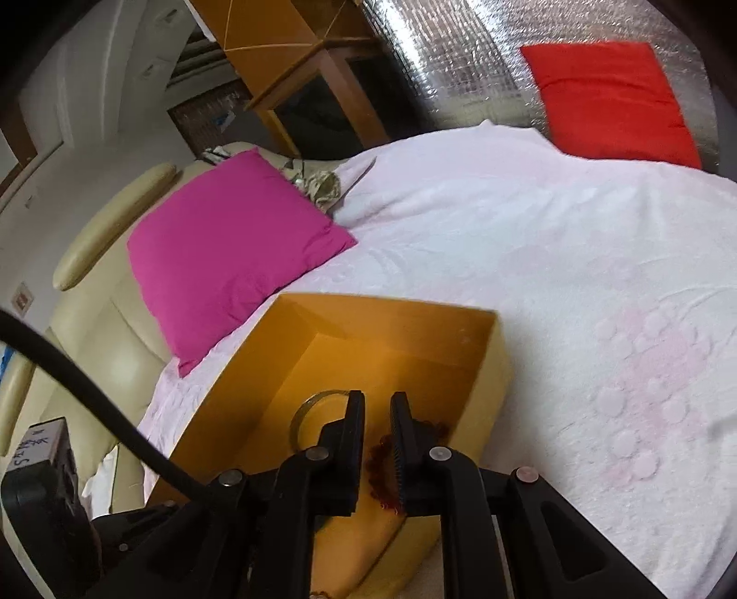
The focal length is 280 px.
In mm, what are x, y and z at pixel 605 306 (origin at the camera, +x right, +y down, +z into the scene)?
(172, -14, 157)

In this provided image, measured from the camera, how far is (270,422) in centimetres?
23.5

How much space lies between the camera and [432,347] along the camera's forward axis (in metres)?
0.18

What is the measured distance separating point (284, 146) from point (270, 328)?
2.954 ft

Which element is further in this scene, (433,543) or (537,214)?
(537,214)

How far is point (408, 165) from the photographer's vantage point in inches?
17.87

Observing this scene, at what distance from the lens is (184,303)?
391mm

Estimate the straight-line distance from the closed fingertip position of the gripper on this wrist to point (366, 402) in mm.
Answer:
73

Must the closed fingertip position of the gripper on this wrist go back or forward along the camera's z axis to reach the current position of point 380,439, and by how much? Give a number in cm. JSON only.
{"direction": "forward", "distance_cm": 4.4}

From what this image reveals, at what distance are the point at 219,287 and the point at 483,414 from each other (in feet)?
1.36

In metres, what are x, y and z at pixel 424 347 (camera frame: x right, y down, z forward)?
(0.035, 0.015, 0.187)

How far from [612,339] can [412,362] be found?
148 millimetres

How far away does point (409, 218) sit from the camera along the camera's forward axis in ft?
1.41

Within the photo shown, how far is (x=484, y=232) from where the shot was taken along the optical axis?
299 mm

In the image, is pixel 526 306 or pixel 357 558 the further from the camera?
pixel 526 306

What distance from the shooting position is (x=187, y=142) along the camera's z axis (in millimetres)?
2855

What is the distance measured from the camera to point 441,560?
0.355 feet

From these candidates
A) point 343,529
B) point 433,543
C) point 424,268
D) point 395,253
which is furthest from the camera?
point 395,253

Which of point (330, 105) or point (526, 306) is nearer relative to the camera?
point (526, 306)

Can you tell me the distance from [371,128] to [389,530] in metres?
0.87

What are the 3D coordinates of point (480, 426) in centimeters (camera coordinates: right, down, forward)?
(5.2, 4.8, 12.3)

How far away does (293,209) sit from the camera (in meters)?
0.45

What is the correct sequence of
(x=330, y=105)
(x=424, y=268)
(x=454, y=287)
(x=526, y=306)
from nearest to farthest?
(x=526, y=306) < (x=454, y=287) < (x=424, y=268) < (x=330, y=105)

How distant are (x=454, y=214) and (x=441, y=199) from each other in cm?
6.3

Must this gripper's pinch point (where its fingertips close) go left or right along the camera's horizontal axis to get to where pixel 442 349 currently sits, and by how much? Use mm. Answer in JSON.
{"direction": "right", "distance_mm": 43}

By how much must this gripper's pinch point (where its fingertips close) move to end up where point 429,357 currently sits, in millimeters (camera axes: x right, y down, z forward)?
(39, -14, 66)

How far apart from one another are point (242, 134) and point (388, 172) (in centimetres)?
422.1
